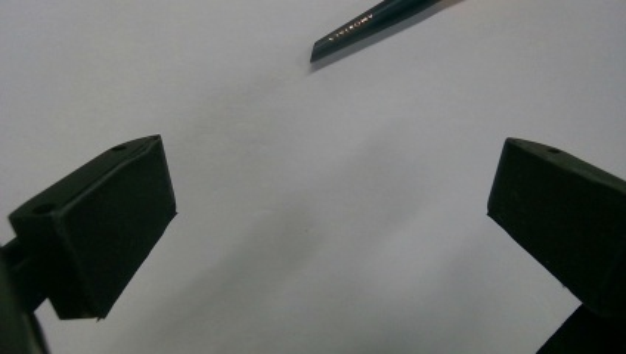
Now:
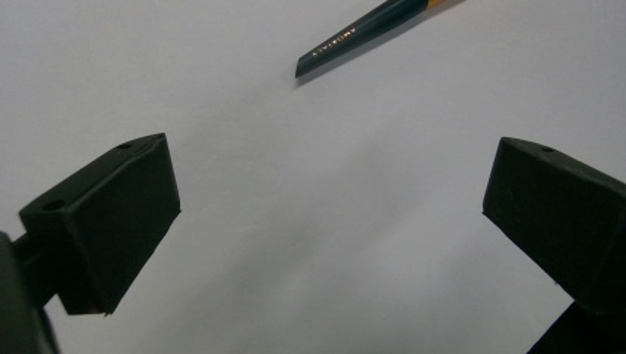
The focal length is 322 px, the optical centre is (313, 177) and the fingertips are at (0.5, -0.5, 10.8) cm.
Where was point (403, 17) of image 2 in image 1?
[422, 4]
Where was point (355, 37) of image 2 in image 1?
[372, 23]
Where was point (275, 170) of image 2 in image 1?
[287, 156]
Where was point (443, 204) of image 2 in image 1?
[450, 200]
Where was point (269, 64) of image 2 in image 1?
[284, 47]
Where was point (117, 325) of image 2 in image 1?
[109, 324]
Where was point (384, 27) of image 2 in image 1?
[402, 14]
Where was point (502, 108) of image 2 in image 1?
[513, 103]
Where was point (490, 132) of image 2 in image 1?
[500, 127]
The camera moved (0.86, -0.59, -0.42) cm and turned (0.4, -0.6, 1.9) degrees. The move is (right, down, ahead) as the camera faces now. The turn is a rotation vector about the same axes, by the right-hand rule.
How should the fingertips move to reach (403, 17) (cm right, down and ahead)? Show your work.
Match in image 1: (422, 4)
Lens distortion: small
Corrected for the turn = (422, 4) rotated by (-0.4, 0.6, -1.9) degrees = (420, 3)
Disparity in x = 420 - 403 = 17 px
Pixels from centre = 420 - 313 = 107 px
Depth = (focal length × move right - pixels from centre × move ahead) / disparity = (322 × 0.86 - 107 × (-0.42)) / 17 = (276.92 - (-44.94)) / 17 = 321.86 / 17 = 18.9 cm
Right of the camera ≈ 5.4 cm
Down from the camera ≈ -9.5 cm
From the fingertips = (right, down, depth) - fingertips = (5.4, -9.5, 18.9) - (0.5, -0.5, 10.8) = (4.9, -9.0, 8.1) cm
Between the fingers? no
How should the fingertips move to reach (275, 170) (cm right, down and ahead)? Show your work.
Match in image 1: (287, 156)
Lens distortion: small
Corrected for the turn = (287, 156) rotated by (-0.4, 0.6, -1.9) degrees = (290, 159)
Disparity in x = 290 - 275 = 15 px
Pixels from centre = 290 - 313 = -23 px
Depth = (focal length × move right - pixels from centre × move ahead) / disparity = (322 × 0.86 - (-23) × (-0.42)) / 15 = (276.92 - 9.66) / 15 = 267.26 / 15 = 17.8 cm
Right of the camera = (x - centre x) × depth / focal length = (275 - 313) × 17.8 / 322 = -2.1 cm
Down from the camera = (y - centre y) × depth / focal length = (170 - 177) × 17.8 / 322 = -0.4 cm
From the fingertips = (right, down, depth) - fingertips = (-2.1, -0.4, 17.8) - (0.5, -0.5, 10.8) = (-2.6, 0.1, 7.0) cm
Between the fingers? no
